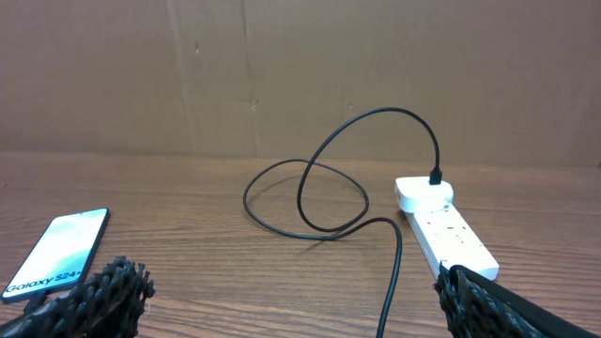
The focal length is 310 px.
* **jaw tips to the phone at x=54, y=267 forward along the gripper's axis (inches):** 7.9
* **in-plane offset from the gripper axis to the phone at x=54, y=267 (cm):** left: 28.7 and down: 18.3
